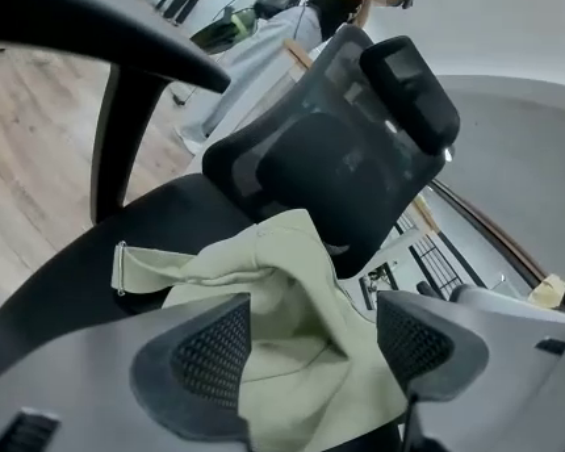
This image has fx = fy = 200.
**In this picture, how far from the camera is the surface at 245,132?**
14.5 inches.

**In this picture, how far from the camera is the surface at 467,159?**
132.0 inches.

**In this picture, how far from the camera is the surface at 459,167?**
151.9 inches.

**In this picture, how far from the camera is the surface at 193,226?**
11.4 inches.

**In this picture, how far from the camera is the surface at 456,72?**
48.3 inches.

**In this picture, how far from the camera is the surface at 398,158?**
18.0 inches.

